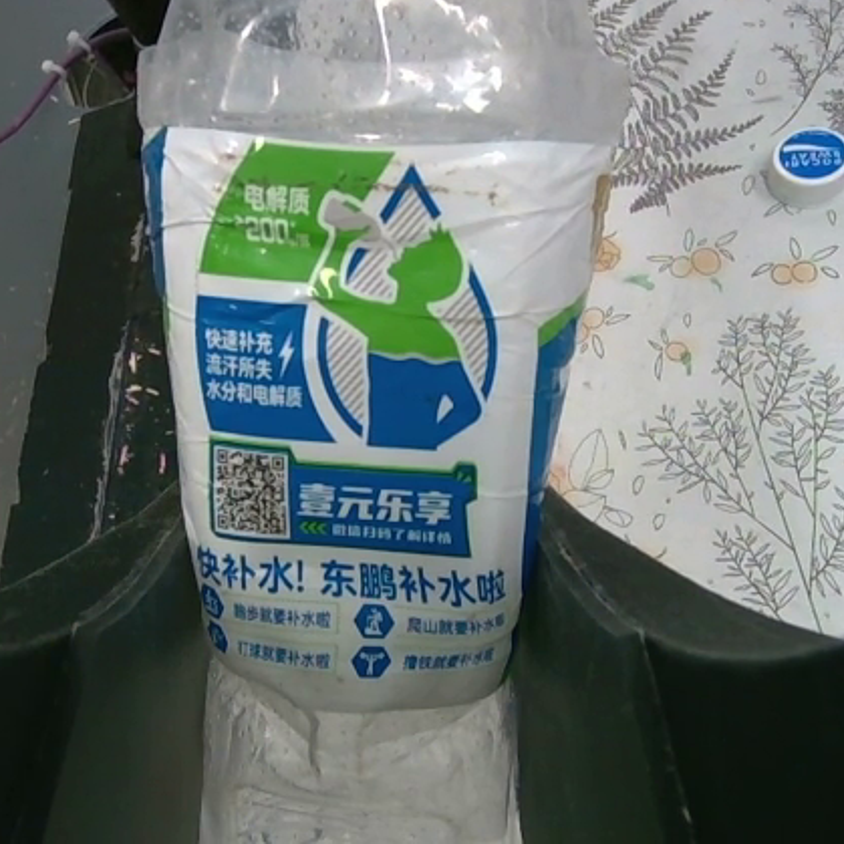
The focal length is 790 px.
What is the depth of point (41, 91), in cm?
54.7
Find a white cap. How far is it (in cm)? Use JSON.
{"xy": [812, 160], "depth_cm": 31.3}
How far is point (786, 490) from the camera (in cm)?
27.8
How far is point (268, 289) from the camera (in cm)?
8.8
